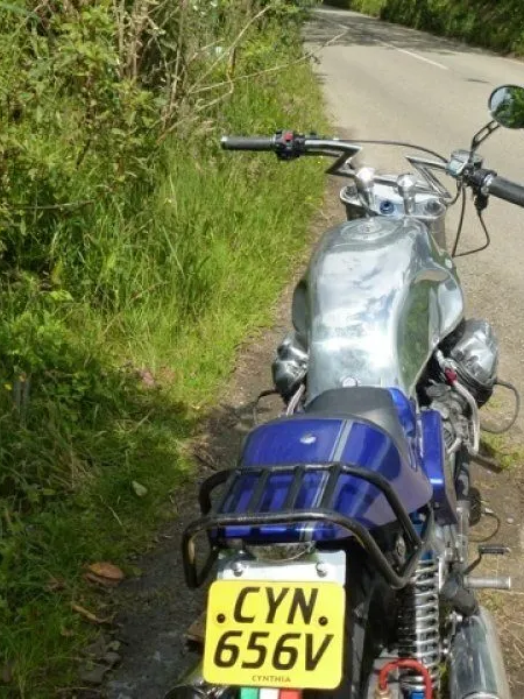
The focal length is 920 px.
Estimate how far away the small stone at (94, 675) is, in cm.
279.9
